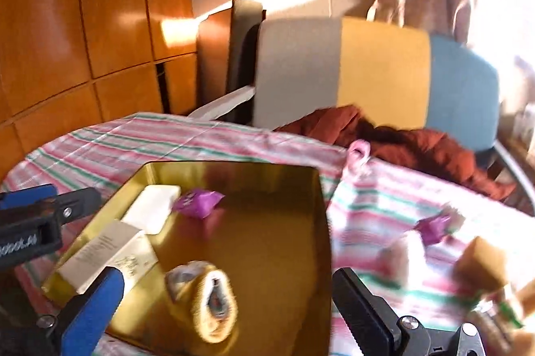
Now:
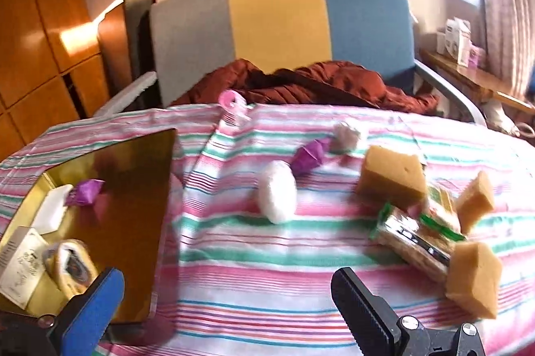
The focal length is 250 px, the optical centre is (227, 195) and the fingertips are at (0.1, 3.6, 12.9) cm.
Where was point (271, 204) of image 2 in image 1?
[407, 273]
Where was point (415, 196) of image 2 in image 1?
[498, 286]
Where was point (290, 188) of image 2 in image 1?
[422, 261]
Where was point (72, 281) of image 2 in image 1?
[209, 316]
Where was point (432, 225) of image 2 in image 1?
[505, 312]
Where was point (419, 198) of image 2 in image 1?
[500, 288]
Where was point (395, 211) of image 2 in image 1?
[485, 297]
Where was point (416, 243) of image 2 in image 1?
[493, 325]
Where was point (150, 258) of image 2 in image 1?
[281, 301]
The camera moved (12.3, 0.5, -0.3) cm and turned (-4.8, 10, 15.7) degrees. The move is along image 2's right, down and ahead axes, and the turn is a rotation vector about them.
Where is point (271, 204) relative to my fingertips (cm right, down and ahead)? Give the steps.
Match in image 1: (407, 273)
Lens distortion: too large to triangulate
Estimated depth ~ 24.3 cm
Right of the camera = (x - centre x) * depth / focal length = (271 - 227) * 24.3 / 250 = 4.3 cm
Down from the camera = (y - centre y) * depth / focal length = (204 - 195) * 24.3 / 250 = 0.9 cm
From the fingertips = (right, down, depth) - fingertips = (4.3, 0.9, 24.3) - (0.1, 3.6, 12.9) = (4.2, -2.7, 11.4) cm
Between the fingers? no
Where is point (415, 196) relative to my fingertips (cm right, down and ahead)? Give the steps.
Match in image 1: (498, 286)
Lens distortion: too large to triangulate
Estimated depth ~ 21.4 cm
Right of the camera ~ 20.5 cm
Down from the camera ~ 0.1 cm
From the fingertips = (right, down, depth) - fingertips = (20.5, 0.1, 21.4) - (0.1, 3.6, 12.9) = (20.4, -3.5, 8.5) cm
Between the fingers? no
